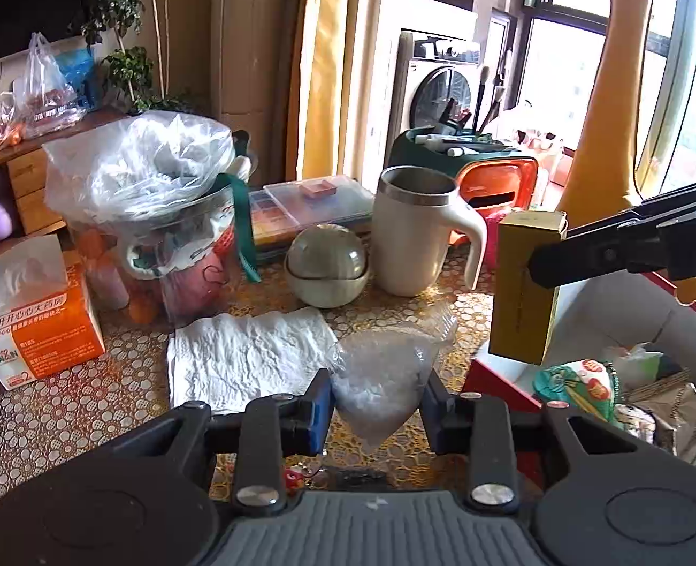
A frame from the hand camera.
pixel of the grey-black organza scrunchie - grey-black organza scrunchie not visible
the table at (58, 408) depth value - 29.7cm
greater camera distance (the spot at (572, 29), the round bowl at (327, 267)) - the spot at (572, 29)
